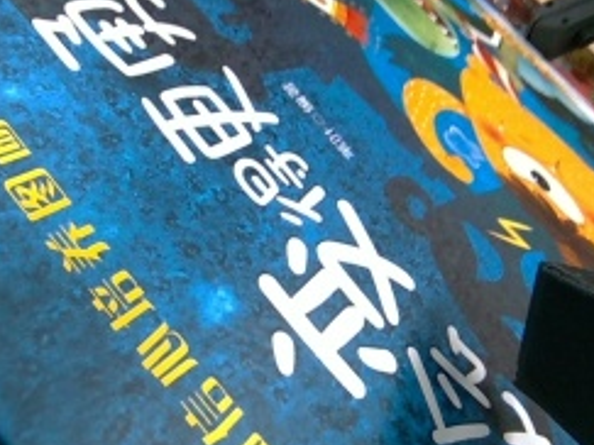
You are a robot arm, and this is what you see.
(1) Is the gap between the camera and the blue book at (194, 255) smaller than 19 cm? Reply YES or NO.
Solution: YES
(2) Which of point (123, 240) and point (277, 218) is the camera farther from?
Solution: point (277, 218)
(3) Point (81, 204): more than 3 cm from the lens or not? Reply YES or NO.
Solution: YES
